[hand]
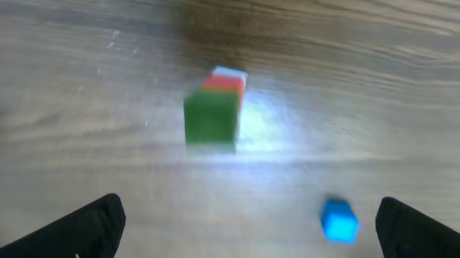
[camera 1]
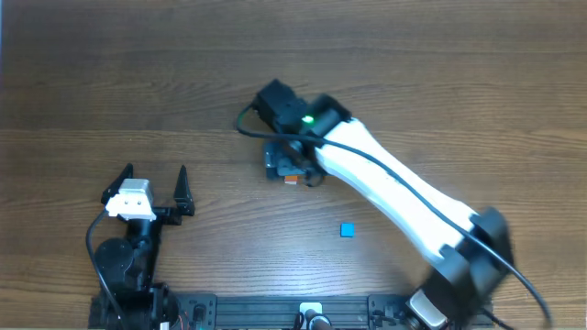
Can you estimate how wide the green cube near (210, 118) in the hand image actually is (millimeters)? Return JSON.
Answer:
{"result_mm": 27}
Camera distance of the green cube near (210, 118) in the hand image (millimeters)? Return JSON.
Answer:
{"result_mm": 130}
